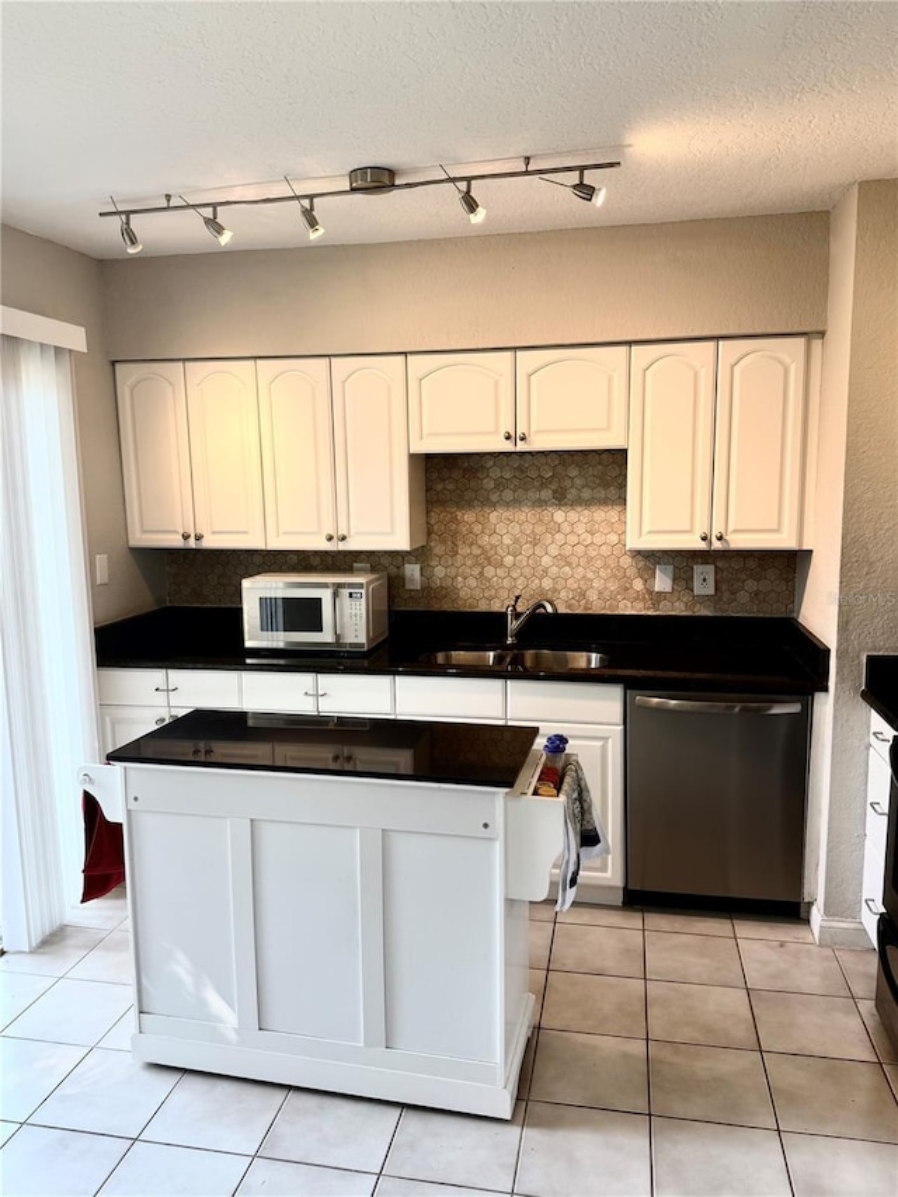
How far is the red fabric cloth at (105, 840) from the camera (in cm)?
250.8
